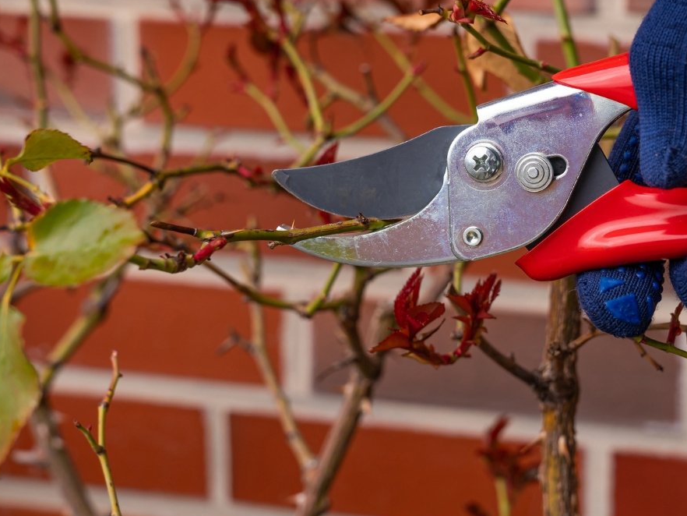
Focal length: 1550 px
[request] Say how far the curved metal blade near (376, 179) is from the surface at (629, 199). A rough figure will do.
[reply] 3 inches.
[request] Depth of the surface at (555, 177) from the viewer? A rough figure will do.
[reply] 20 inches.
[request] Camera distance of the curved metal blade near (376, 179)? A rough figure will do.
[reply] 20 inches.
[request] What distance separates the pruning shears from the camera? A rough figure will do.
[reply] 20 inches.
[request] I'd like the distance from the camera to the surface at (512, 192). A rough figure will do.
[reply] 20 inches.
